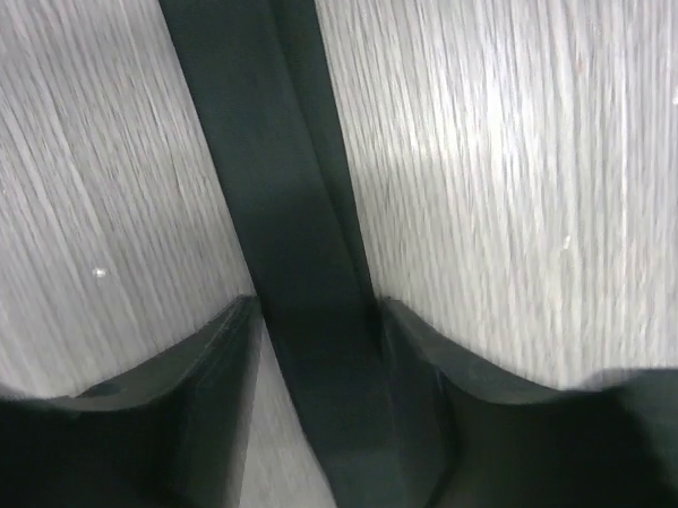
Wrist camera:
Between the surface at 359,499 and the surface at 498,48, which is at greater depth?
(1) the surface at 359,499 (2) the surface at 498,48
Answer:
1
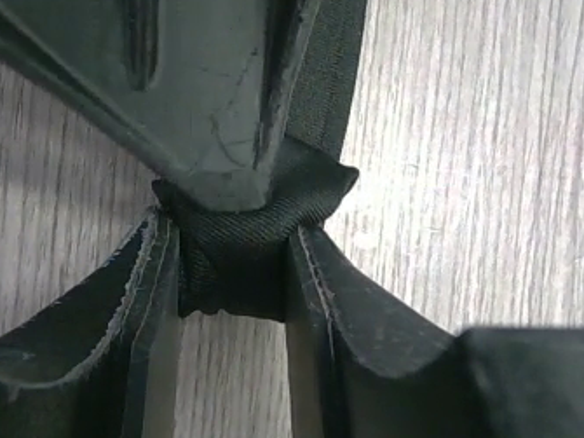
Between the surface at 138,353 and the surface at 502,142, which is at greater depth?
(1) the surface at 138,353 (2) the surface at 502,142
Answer:
2
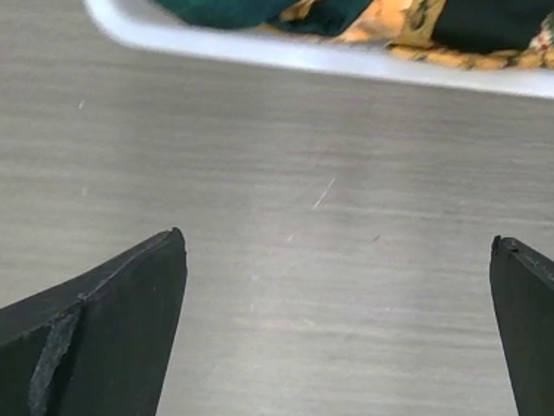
Between the surface at 534,72 and the surface at 453,337, which is at greater depth?
(1) the surface at 453,337 (2) the surface at 534,72
Answer:
1
